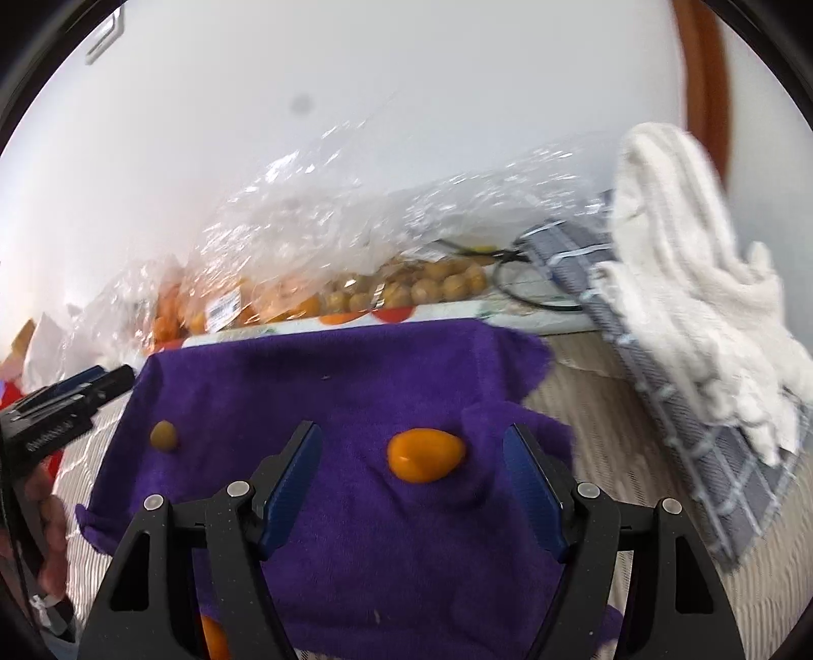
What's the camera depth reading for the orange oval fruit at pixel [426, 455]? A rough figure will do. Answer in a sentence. The orange oval fruit at pixel [426, 455] has a depth from the camera of 6 inches.
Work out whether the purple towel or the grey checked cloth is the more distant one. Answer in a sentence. Between the purple towel and the grey checked cloth, the more distant from the lens is the purple towel.
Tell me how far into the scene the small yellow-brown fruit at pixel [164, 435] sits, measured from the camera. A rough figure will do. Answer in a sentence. The depth of the small yellow-brown fruit at pixel [164, 435] is 8 inches.
